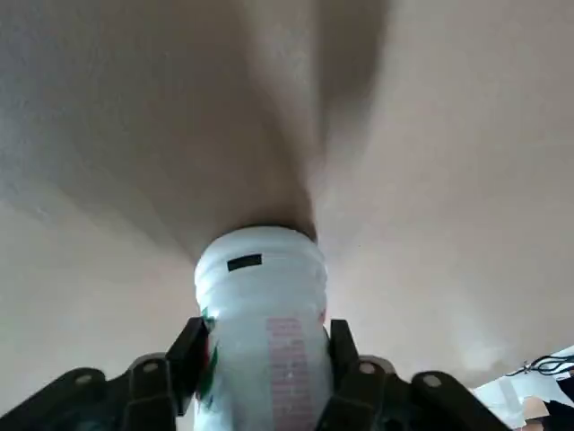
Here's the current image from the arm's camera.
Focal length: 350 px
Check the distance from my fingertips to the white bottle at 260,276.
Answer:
Around 3.5 cm, I'd say.
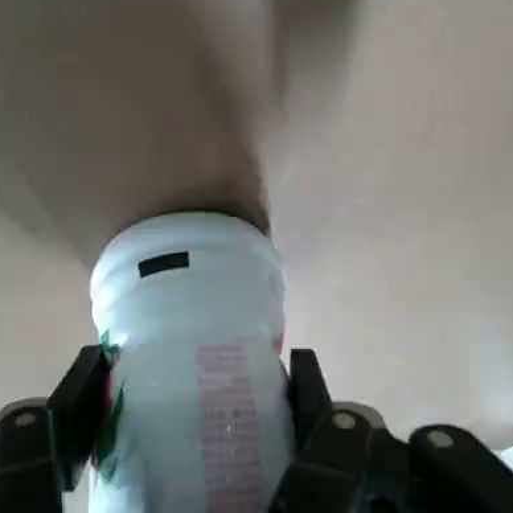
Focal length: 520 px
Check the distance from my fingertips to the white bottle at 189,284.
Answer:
Around 3.4 cm, I'd say.
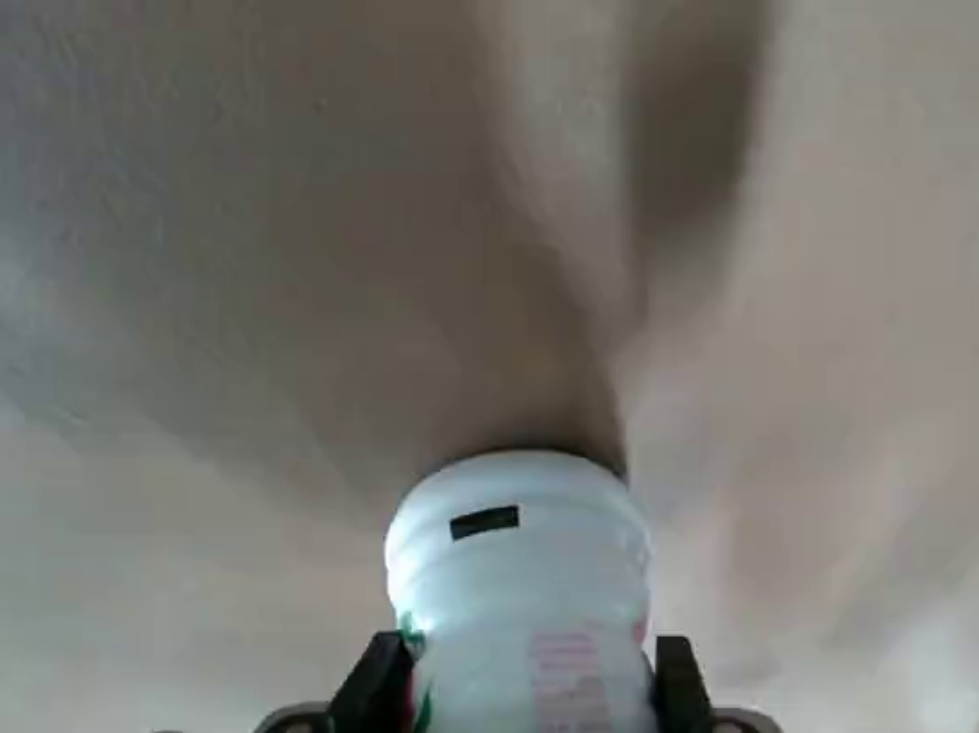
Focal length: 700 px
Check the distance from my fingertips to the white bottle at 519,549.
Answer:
Around 3.4 cm, I'd say.
